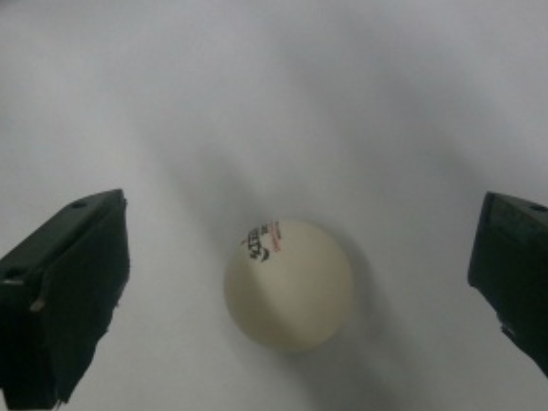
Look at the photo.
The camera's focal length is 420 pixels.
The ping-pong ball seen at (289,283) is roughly 4 centimetres across.
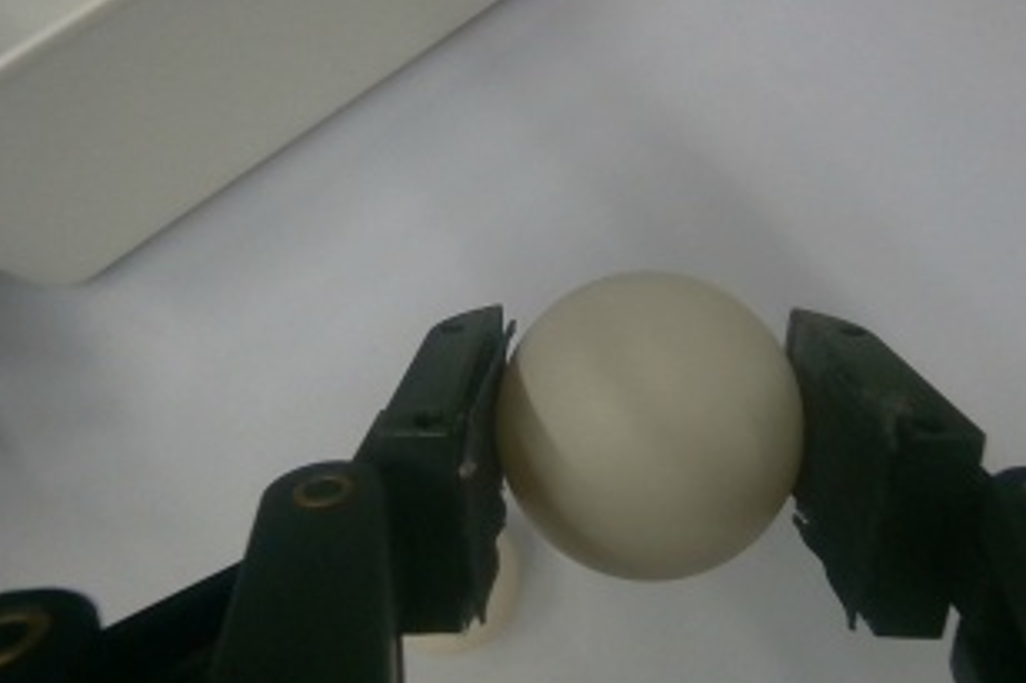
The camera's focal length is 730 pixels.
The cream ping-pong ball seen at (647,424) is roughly 4 centimetres across.
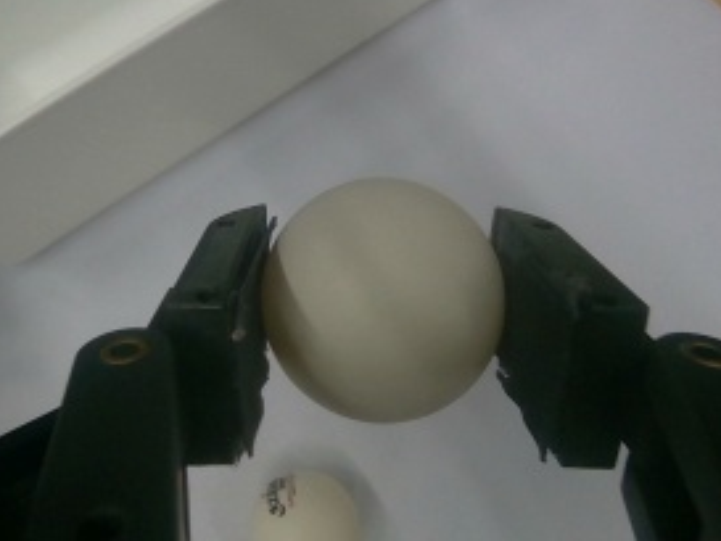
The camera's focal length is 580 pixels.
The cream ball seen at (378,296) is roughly 4 centimetres across.
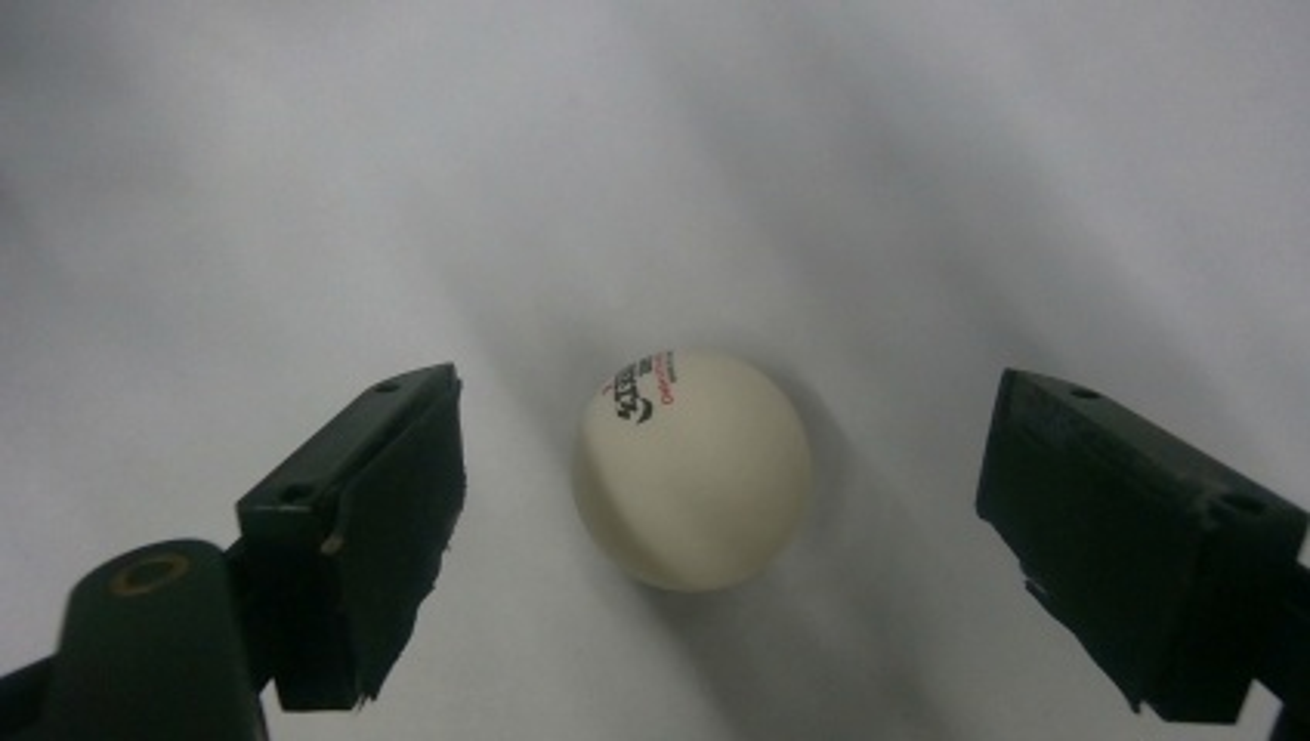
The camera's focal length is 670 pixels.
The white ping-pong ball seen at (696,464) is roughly 4 centimetres across.
